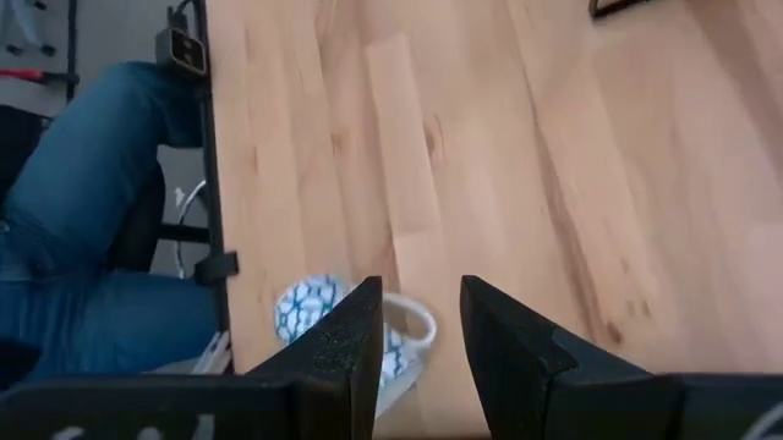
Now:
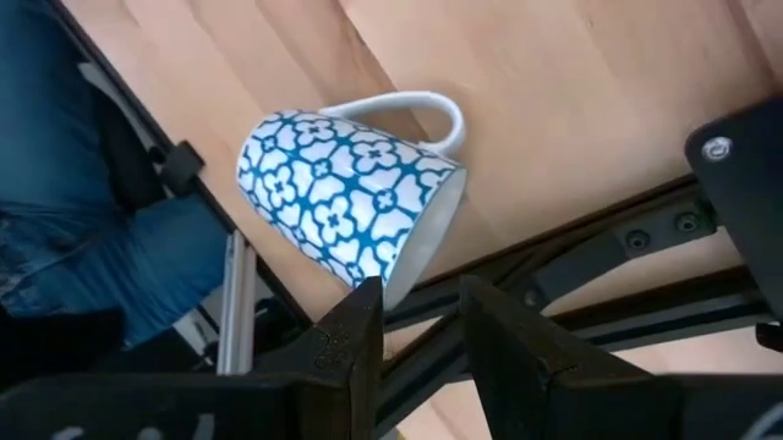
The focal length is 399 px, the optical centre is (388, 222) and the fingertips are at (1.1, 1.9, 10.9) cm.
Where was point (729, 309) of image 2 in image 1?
out of view
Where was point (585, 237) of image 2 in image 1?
out of view
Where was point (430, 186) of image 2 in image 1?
[402, 365]
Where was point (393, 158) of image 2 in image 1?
[388, 337]
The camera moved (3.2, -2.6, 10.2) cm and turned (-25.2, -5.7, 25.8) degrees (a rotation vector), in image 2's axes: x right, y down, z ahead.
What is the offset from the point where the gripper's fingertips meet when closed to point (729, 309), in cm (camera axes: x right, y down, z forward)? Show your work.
Same point in image 1: out of view, so can't triangulate
Depth by eye ≈ 19.0 cm
Right of the camera ≈ 16.5 cm
Down from the camera ≈ 4.2 cm
Offset = (right, down, depth) − fingertips = (16.5, 4.2, 19.0) − (1.1, 1.9, 10.9) = (15.4, 2.3, 8.1) cm
Would the fingertips close on that exact spot? no
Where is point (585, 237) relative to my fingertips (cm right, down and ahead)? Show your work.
Same point in image 1: out of view, so can't triangulate
Depth by eye ≈ 19.8 cm
Right of the camera = (x − centre x) × depth ÷ focal length = (585 − 388) × 19.8 ÷ 399 = 9.8 cm
Down from the camera = (y − centre y) × depth ÷ focal length = (237 − 222) × 19.8 ÷ 399 = 0.7 cm
Offset = (right, down, depth) − fingertips = (9.8, 0.7, 19.8) − (1.1, 1.9, 10.9) = (8.7, -1.2, 8.9) cm
Would the fingertips close on that exact spot? no
